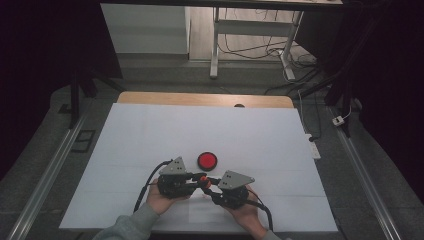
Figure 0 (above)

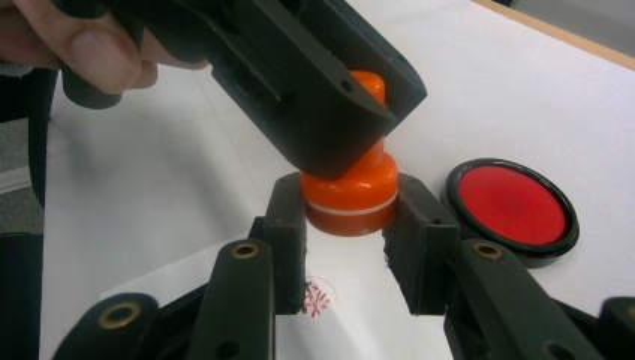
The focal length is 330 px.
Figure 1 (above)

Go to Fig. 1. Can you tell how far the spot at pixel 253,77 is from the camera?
~6.7 cm
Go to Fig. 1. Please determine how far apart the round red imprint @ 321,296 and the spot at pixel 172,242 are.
~7.9 cm
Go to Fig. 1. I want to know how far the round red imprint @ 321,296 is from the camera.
~14.9 cm
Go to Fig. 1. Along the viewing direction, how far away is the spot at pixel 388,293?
~15.1 cm
